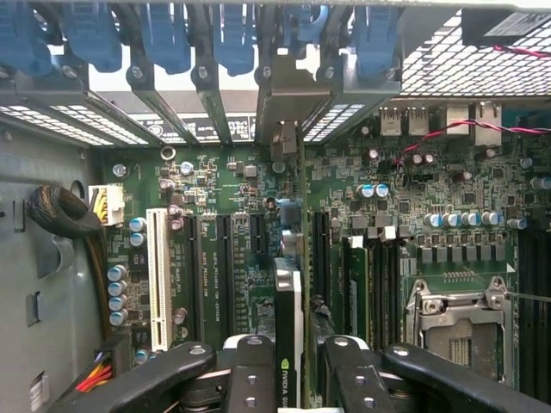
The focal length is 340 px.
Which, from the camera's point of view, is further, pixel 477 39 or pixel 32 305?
pixel 32 305

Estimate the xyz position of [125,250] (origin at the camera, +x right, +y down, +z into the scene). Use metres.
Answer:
(-0.094, 0.025, 0.212)

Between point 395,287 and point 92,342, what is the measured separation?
19.3 cm

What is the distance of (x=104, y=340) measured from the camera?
0.703 ft

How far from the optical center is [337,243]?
222 mm

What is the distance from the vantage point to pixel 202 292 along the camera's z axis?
0.215 metres

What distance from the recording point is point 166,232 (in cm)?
20.8

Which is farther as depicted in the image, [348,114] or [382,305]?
[382,305]

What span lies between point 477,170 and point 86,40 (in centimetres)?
23.4

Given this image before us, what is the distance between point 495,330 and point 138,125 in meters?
0.258

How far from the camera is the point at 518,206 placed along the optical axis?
231 millimetres

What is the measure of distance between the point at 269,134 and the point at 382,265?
0.365 feet

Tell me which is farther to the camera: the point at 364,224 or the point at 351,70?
the point at 364,224

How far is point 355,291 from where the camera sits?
206mm

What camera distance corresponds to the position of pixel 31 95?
0.345 ft

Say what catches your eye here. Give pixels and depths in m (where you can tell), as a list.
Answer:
- gpu (290, 284)
- CPU socket (456, 331): 0.228 m

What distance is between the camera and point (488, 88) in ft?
0.576

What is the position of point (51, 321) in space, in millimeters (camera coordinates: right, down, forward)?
(-110, 55, 166)
